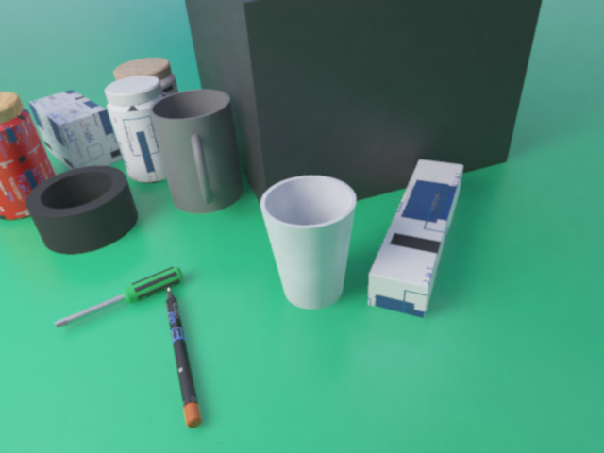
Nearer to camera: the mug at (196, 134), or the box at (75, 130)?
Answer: mug
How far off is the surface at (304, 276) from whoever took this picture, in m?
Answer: 0.374
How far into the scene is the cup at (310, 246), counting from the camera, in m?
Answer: 0.350
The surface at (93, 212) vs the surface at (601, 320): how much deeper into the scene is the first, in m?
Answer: 0.089
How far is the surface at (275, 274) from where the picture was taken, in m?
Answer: 0.441
